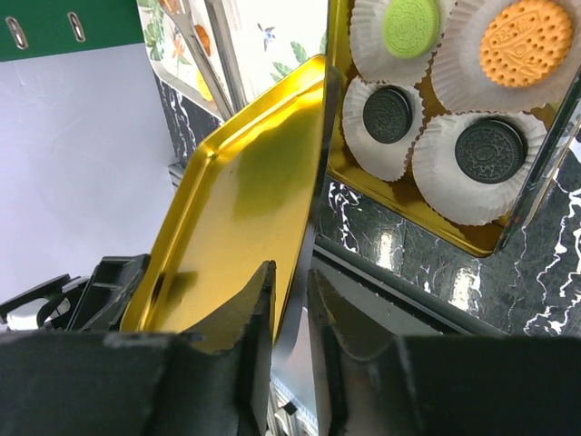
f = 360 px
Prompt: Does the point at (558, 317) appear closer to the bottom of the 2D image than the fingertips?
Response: Yes

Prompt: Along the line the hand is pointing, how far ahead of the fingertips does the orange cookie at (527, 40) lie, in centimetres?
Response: 13.0 centimetres

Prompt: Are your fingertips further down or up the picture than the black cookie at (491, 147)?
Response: Down

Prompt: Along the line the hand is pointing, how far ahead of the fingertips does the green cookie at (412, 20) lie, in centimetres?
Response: 19.2 centimetres

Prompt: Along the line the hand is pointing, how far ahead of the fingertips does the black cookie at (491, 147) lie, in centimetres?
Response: 11.2 centimetres

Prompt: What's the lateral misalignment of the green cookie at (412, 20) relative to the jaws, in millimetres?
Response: Right by 88 millimetres

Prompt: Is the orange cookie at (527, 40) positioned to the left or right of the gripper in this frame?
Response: Right

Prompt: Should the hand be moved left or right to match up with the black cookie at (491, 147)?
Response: Right

